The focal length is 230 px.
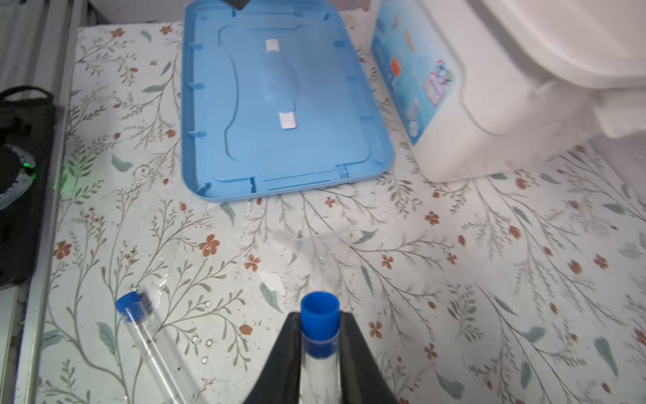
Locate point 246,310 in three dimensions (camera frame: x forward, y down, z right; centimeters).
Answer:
(20.8, 9.8, -6.8)

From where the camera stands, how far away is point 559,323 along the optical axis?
0.781 ft

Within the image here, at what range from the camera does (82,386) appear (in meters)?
0.174

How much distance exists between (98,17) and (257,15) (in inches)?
10.48

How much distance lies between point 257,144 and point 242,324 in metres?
0.181

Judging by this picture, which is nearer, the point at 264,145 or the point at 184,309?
the point at 184,309

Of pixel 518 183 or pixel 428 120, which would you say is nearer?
pixel 428 120

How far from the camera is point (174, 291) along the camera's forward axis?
20.7 cm

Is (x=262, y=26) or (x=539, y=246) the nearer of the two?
(x=539, y=246)

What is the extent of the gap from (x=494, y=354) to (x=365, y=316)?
0.426 feet

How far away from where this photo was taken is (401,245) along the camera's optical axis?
251mm

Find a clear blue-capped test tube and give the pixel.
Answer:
(320, 337)

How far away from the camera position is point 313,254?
235 millimetres

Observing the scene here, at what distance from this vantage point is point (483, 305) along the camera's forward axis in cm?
23.6

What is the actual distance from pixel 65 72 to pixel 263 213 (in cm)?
31.3

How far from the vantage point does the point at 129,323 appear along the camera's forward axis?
193 millimetres

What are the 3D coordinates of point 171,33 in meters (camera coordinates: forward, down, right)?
(0.340, -0.230, -0.225)

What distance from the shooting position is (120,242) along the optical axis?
217 millimetres
